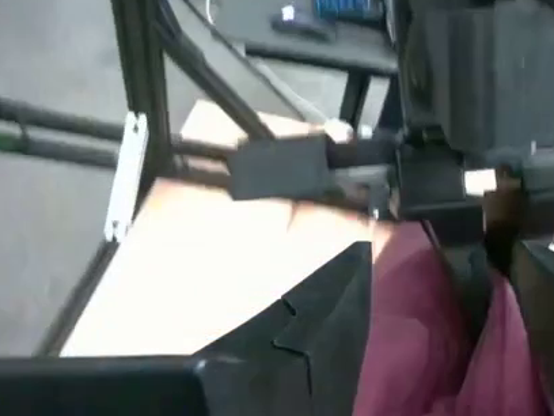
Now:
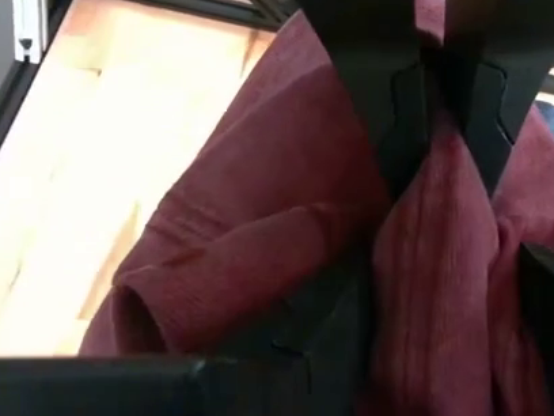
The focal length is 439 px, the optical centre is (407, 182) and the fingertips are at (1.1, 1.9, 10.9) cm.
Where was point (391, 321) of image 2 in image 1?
[473, 381]
